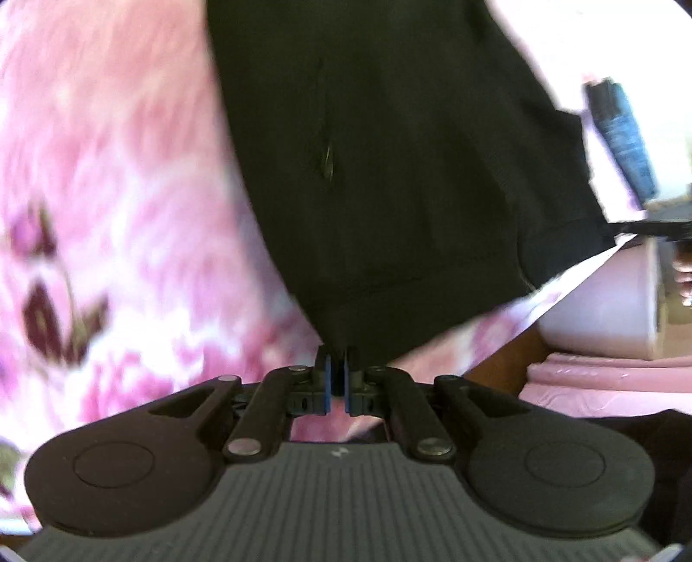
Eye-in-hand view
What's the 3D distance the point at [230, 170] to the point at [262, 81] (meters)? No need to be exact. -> ~0.07 m
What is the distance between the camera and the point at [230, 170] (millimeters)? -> ~207 mm
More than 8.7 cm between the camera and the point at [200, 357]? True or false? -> true
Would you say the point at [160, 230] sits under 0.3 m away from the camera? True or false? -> true
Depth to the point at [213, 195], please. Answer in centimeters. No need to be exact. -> ~20 cm
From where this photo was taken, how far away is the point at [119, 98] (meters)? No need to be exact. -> ~0.17 m
